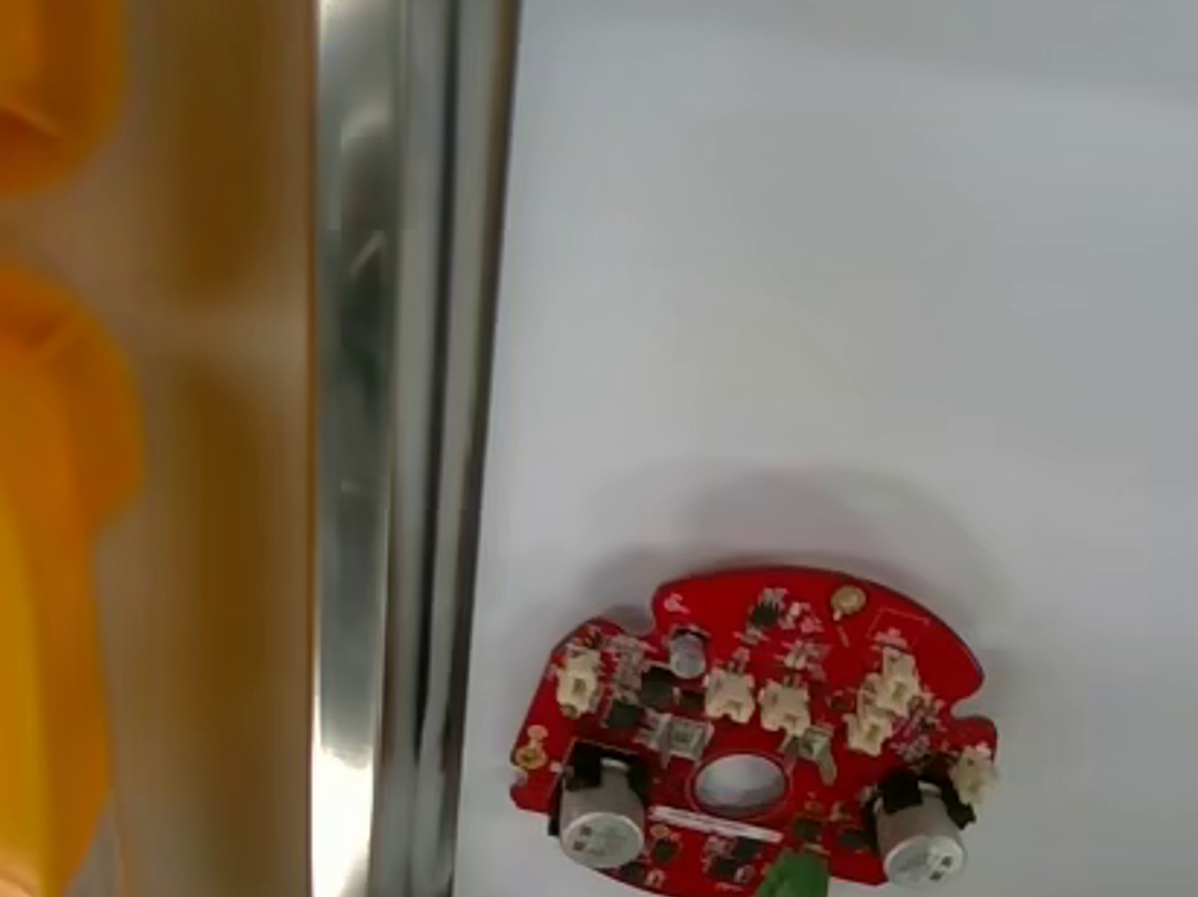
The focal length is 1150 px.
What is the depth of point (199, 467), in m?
0.20
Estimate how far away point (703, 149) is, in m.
0.18
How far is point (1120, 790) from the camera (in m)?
0.25
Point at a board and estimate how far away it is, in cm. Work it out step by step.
Pixel: (750, 755)
Edge pixels: (516, 766), (955, 708)
Apparent size = sqrt((955 - 516)**2 + (766 - 708)**2) = 443 px
True size ~ 8.5 cm
Distance from the camera = focal length * true size / apparent size = 1150 * 8.5 / 443 = 22.1 cm
